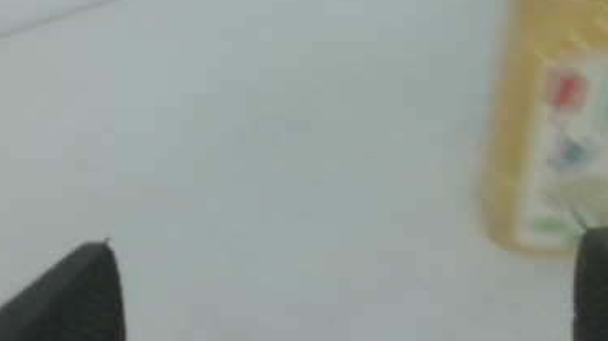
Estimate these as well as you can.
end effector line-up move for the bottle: right 3.4 inches; up 0.5 inches
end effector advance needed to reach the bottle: 5.4 inches
